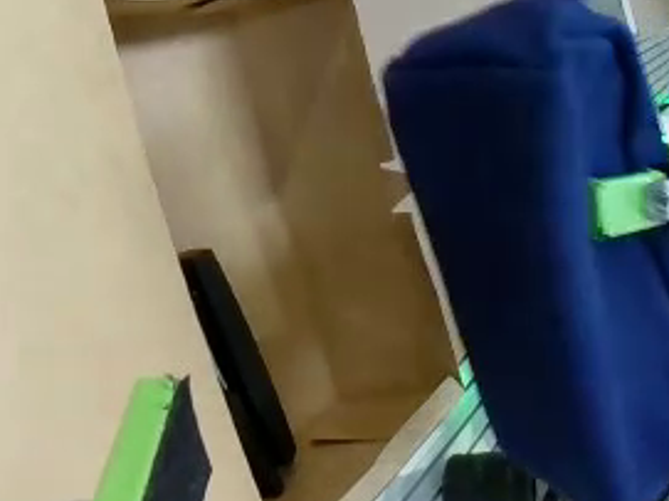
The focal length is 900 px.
Query: depth from camera for the point at column 596, row 173
Reply in plain English.
Result: Looks like 316 millimetres.
Query: How much farther from the viewer is the point at column 322, row 6 than the point at column 6, row 445? Reply in plain English.
Result: Around 249 millimetres, I think.
Query: Now find how far the point at column 243, row 282 is from the point at column 322, row 6. Reply in plain English.
Result: About 153 millimetres, straight-line.
Query: The point at column 65, row 82 is how far from the camera? Reply in plain English.
Result: Close to 268 millimetres.
Query: How far back from the lens is the point at column 243, row 282? Reply in plain English.
Result: Approximately 477 millimetres.
Query: how far away is the point at column 356, row 60 from the camera in this shot
Reply in plain English.
Result: Looks like 464 millimetres.
Query: What distance separates the point at column 603, row 381 from the camera? Reply in plain English.
Result: 316 millimetres.
Query: How far would I have to move to get from the point at column 596, row 173 to the point at column 603, row 381 in a straight line? Reply in plain English.
Result: Approximately 76 millimetres.
